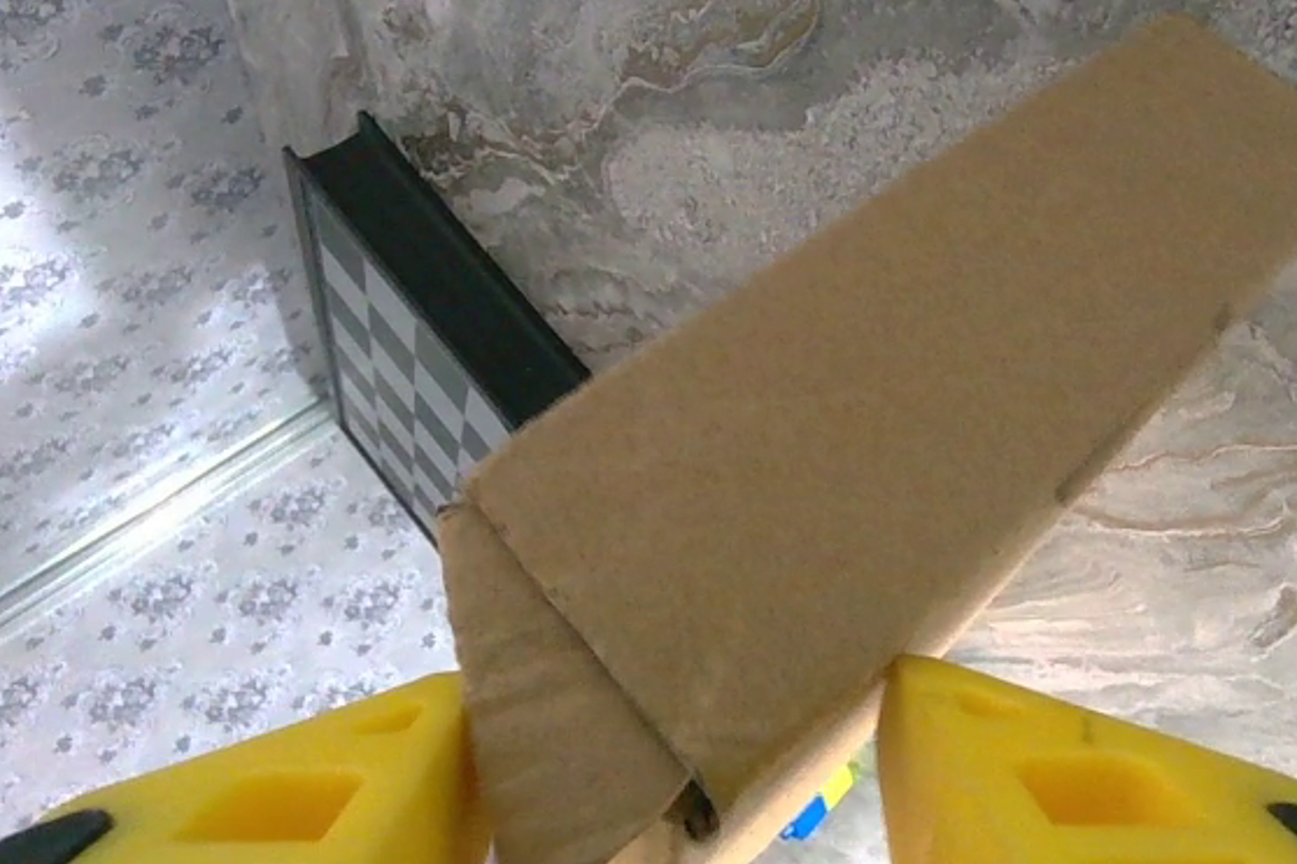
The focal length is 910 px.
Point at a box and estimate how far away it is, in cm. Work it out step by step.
Position in the image: (909, 436)
Opposite edges: (771, 268), (988, 597)
Size in pixels = √((988 - 771)² + (597 - 268)²) = 394 px
Real size ≈ 4.3 cm
Depth = focal length · real size / size in pixels = 910 · 4.3 / 394 = 9.9 cm
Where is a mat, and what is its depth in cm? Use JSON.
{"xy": [408, 355], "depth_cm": 45.9}
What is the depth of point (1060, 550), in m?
0.241
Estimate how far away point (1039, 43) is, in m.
0.168
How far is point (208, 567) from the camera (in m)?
0.793
